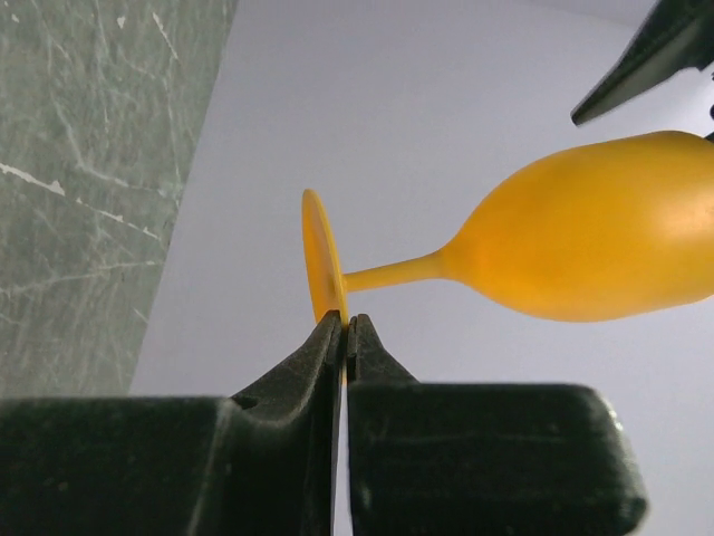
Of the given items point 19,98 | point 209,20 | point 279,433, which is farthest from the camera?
point 209,20

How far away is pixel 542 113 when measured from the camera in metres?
0.743

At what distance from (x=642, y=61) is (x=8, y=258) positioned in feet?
1.486

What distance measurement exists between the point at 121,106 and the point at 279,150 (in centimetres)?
27.6

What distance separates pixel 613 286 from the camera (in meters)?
0.158

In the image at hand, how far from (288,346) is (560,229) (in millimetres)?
560

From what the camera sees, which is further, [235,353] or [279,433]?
[235,353]

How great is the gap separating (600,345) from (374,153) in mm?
476

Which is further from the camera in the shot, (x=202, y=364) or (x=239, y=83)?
(x=239, y=83)

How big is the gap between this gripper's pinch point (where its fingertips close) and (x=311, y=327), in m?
0.537

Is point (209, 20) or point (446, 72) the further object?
point (446, 72)

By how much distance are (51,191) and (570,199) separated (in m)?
0.418

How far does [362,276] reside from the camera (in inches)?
6.47

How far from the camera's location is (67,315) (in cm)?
44.7

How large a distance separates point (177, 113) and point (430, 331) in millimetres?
480

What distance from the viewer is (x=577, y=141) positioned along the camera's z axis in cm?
73.8

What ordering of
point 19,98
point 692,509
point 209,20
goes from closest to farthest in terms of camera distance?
1. point 19,98
2. point 209,20
3. point 692,509

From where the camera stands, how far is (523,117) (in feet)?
2.426

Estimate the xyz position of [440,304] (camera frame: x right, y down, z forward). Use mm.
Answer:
(117, 62, 688)

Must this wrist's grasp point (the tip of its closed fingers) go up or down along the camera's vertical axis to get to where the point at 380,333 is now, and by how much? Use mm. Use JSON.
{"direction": "down", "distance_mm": 89}

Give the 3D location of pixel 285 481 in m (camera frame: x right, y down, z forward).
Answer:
(-0.008, 0.021, 0.042)

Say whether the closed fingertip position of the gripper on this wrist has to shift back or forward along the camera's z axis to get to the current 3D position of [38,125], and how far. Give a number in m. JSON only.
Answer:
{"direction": "forward", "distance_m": 0.202}

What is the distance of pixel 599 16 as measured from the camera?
2.528 ft

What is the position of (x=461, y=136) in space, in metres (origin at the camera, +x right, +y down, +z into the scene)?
(0.160, -0.213, 0.730)

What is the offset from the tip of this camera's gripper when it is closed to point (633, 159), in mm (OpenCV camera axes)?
(106, -57, 17)

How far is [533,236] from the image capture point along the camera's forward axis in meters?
0.162

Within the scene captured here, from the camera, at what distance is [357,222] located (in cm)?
70.0
